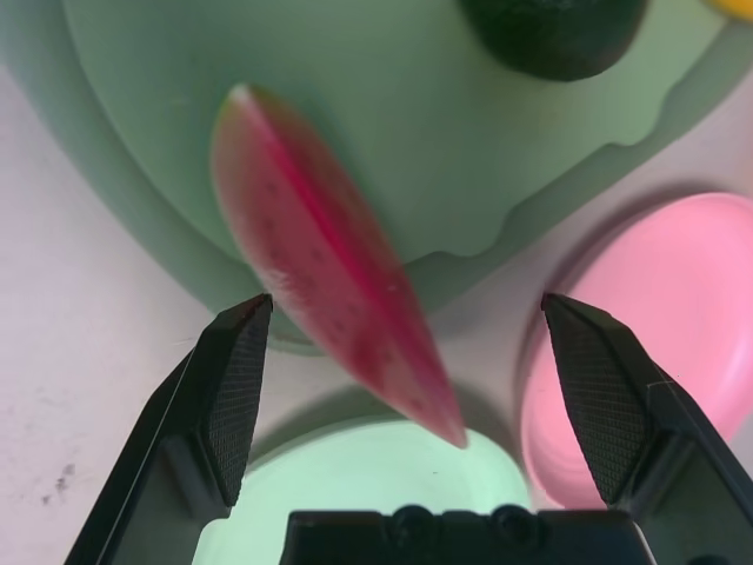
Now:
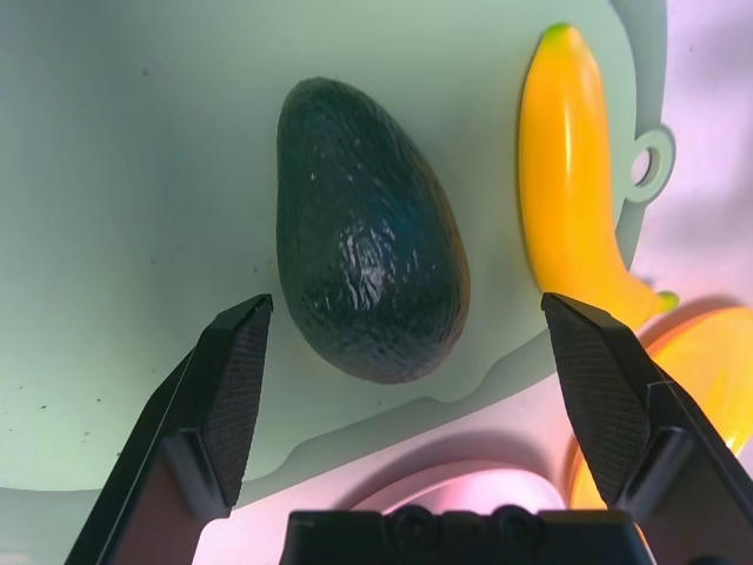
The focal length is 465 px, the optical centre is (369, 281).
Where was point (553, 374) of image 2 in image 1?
[737, 93]
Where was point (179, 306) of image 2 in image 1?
[382, 89]
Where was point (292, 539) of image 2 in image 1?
on the gripper
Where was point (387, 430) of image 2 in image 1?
[584, 184]
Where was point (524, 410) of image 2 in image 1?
[713, 141]
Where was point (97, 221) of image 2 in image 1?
[304, 23]
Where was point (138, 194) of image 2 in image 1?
out of view
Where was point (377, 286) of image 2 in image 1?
out of view
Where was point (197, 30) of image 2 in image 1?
out of view
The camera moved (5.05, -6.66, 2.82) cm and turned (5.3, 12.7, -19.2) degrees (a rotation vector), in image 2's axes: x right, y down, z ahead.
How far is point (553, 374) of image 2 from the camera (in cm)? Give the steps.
Match in image 1: (737, 93)
Lens distortion: small
With the camera's turn undone = (737, 93) rotated by (-5.3, -12.7, 19.2) degrees = (615, 257)
Disparity in y = 257 - 374 = -117 px
Pixels from centre = 257 - 281 = -24 px
Depth = (focal length * move down - pixels from centre * move ahead) / disparity = (465 * (-6.66) - (-24) * 2.82) / (-117) = (-3096.9 - (-67.68)) / (-117) = -3029.22 / (-117) = 25.9 cm
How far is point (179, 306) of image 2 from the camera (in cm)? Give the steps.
Match in image 1: (382, 89)
Lens distortion: small
With the camera's turn undone = (382, 89) rotated by (-5.3, -12.7, 19.2) degrees = (335, 134)
Disparity in y = 134 - 306 = -172 px
Pixels from centre = 134 - 281 = -147 px
Depth = (focal length * move down - pixels from centre * move ahead) / disparity = (465 * (-6.66) - (-147) * 2.82) / (-172) = (-3096.9 - (-414.54)) / (-172) = -2682.36 / (-172) = 15.6 cm
